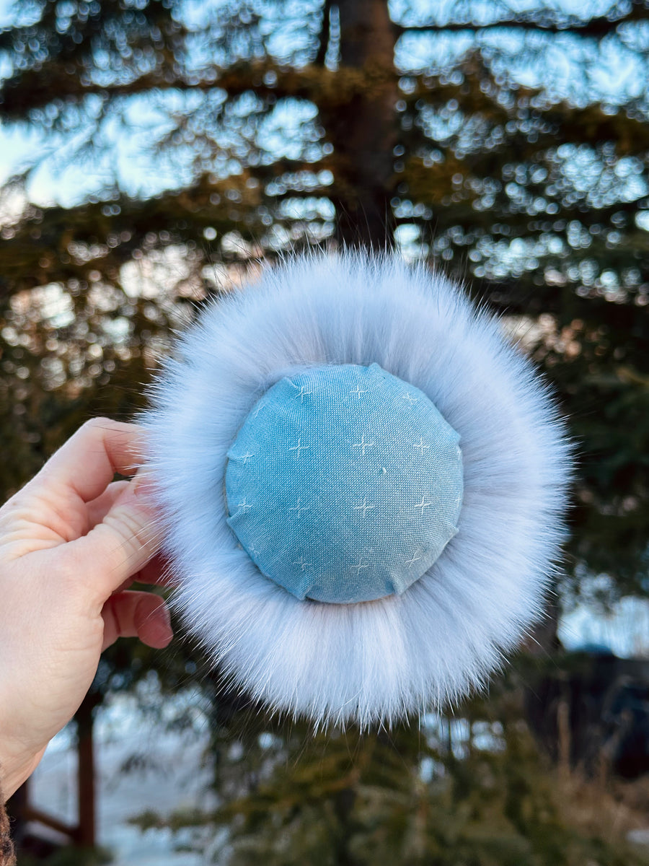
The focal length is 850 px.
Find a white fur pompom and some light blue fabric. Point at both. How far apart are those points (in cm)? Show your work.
White fur pompom: at (490, 512), depth ≈ 28.5 cm
Light blue fabric: at (345, 483), depth ≈ 25.4 cm
Offset in the image plane ≈ 5.1 cm
Depth offset = 28.5 - 25.4 = 3.1 cm
Total distance = √(offset in the image plane² + depth offset²) = √(5.1² + 3.1²) = 6.0 cm
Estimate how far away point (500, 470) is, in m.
0.284
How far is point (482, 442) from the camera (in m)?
0.285
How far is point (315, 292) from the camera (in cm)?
28.9
